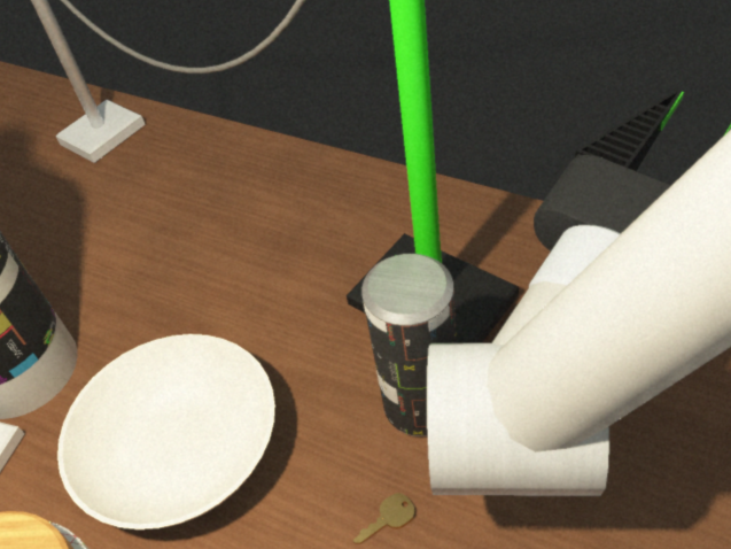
As for the can at (406,332) and the spot at (547,99), the farther away is the spot at (547,99).
Straight-line distance, the key at (389,517) to the can at (406,332): five inches.
The estimated distance from the bowl at (166,432) to the spot at (547,99) is fifty-nine inches.
From the camera's viewpoint, the closer of the bowl at (166,432) and the spot at (401,97) is the spot at (401,97).
The camera is separated from the key at (389,517) by nineteen inches.
The Euclidean distance from the spot at (443,465) to the spot at (533,258) measures eleven inches.
